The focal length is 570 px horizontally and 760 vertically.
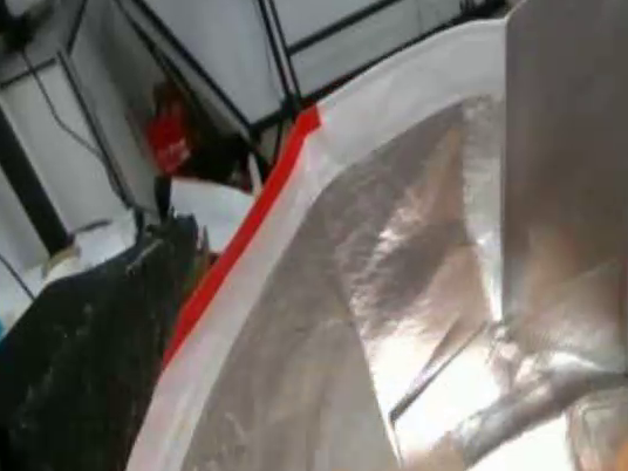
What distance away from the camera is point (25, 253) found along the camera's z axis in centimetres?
139.1

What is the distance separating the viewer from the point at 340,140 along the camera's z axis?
0.262 meters

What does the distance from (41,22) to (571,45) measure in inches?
76.88

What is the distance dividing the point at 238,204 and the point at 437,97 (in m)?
1.738

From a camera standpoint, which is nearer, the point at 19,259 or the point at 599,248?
the point at 599,248

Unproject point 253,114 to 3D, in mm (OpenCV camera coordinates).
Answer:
(-305, -487, 3100)

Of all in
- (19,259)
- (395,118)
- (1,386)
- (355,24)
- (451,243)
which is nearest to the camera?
(1,386)

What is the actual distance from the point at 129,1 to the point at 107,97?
67.2 cm

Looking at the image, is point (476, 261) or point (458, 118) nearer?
point (458, 118)

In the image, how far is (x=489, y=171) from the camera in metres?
0.318

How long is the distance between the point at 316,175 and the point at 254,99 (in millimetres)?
2875

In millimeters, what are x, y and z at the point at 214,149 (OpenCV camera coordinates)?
(-449, -306, 2760)

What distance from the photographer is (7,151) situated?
130.9cm

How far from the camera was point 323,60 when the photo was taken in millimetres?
2999

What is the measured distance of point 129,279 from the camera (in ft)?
0.337

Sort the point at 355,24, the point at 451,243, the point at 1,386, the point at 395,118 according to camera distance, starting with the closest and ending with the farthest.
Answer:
the point at 1,386 → the point at 395,118 → the point at 451,243 → the point at 355,24

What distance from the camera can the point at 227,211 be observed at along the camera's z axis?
1932 millimetres

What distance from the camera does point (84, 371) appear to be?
0.292ft

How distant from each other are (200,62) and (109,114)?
99.8 cm

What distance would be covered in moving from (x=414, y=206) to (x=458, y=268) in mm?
57

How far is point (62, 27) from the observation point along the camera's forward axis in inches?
74.76

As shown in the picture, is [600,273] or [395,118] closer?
[395,118]

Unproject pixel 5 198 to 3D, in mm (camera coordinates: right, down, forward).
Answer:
(-695, -64, 1402)
